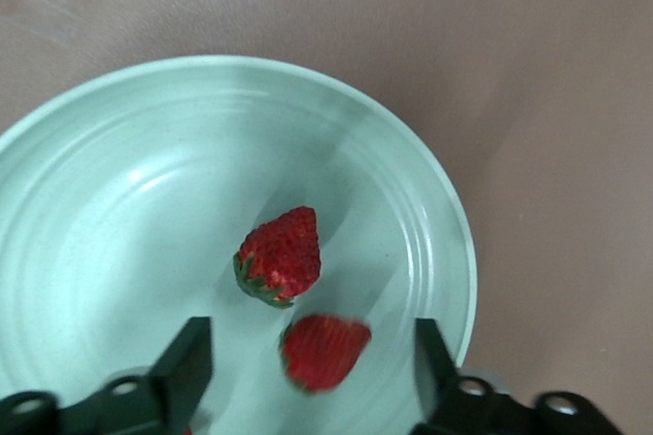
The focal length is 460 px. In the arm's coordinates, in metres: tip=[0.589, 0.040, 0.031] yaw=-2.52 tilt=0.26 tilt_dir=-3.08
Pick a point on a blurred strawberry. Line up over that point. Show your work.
Blurred strawberry: at (324, 350)
Where the gripper would land: (302, 296)
Gap right in the image ≈ 0.007 m
Gap up in the image ≈ -0.018 m
Image right, in the arm's axes = (cos(yaw), sin(yaw)) = (cos(-2.52), sin(-2.52)) = (-0.813, -0.582)
Image up, in the arm's axes = (-sin(yaw), cos(yaw)) = (0.582, -0.813)
Move = gap right × image right + gap up × image up = 0.007 × (-0.813, -0.582) + (-0.018) × (0.582, -0.813) = (-0.016, 0.011) m
Target = tip + move = (0.589, 0.040) + (-0.016, 0.011) = (0.573, 0.051) m
Distance to move = √((-0.016)² + 0.011²) = 0.019 m
Lined up to begin with (within 0.02 m)? 0.019 < 0.02, so yes
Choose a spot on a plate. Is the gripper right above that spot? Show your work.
Plate: at (102, 171)
Where the gripper would land: (302, 296)
Gap right in the image ≈ -0.071 m
Gap up in the image ≈ 0.058 m
Image right, in the arm's axes = (cos(yaw), sin(yaw)) = (cos(-2.52), sin(-2.52)) = (-0.813, -0.582)
Image up, in the arm's axes = (-sin(yaw), cos(yaw)) = (0.582, -0.813)
Move = gap right × image right + gap up × image up = -0.071 × (-0.813, -0.582) + 0.058 × (0.582, -0.813) = (0.091, -0.006) m
Target = tip + move = (0.589, 0.040) + (0.091, -0.006) = (0.680, 0.034) m
Distance to move = √(0.091² + (-0.006)²) = 0.091 m
Lined up (within 0.02 m)? 0.091 ≥ 0.02, so no
